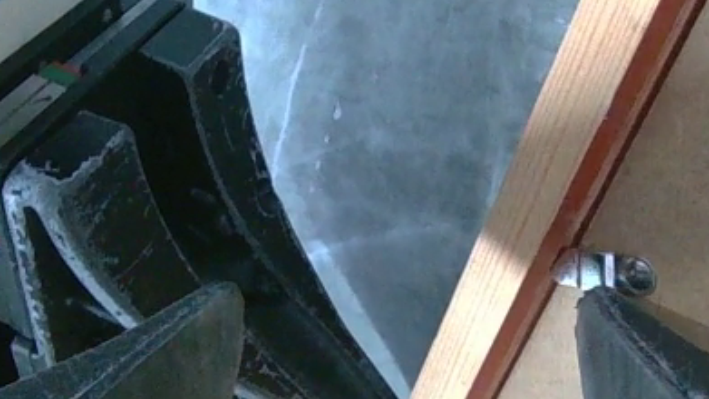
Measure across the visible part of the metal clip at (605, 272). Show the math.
True size ≈ 2.0 cm
Opposite edges: (555, 267), (656, 278)
Size in pixels = √((656 − 555)² + (278 − 267)²) = 102 px
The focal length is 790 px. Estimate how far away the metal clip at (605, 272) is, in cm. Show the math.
Depth = focal length × true size ÷ size in pixels = 790 × 2.0 ÷ 102 = 15.5 cm
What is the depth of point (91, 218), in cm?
13.4
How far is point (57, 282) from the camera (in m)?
0.14
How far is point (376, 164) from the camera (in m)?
0.22
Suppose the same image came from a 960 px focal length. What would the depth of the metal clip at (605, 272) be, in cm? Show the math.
Depth = focal length × true size ÷ size in pixels = 960 × 2.0 ÷ 102 = 18.8 cm
